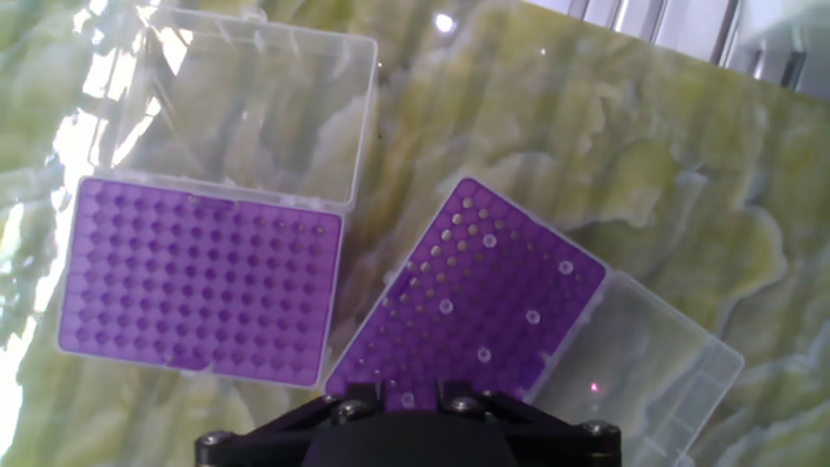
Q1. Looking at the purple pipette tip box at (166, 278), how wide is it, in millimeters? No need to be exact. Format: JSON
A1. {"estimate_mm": 80}

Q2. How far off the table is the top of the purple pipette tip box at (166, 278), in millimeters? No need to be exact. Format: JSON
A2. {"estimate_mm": 45}

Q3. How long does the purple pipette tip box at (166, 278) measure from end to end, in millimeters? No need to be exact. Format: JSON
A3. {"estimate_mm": 120}

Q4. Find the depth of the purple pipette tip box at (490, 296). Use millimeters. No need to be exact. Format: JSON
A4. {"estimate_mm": 268}

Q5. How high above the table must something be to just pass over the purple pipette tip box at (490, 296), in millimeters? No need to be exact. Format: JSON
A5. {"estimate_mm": 47}

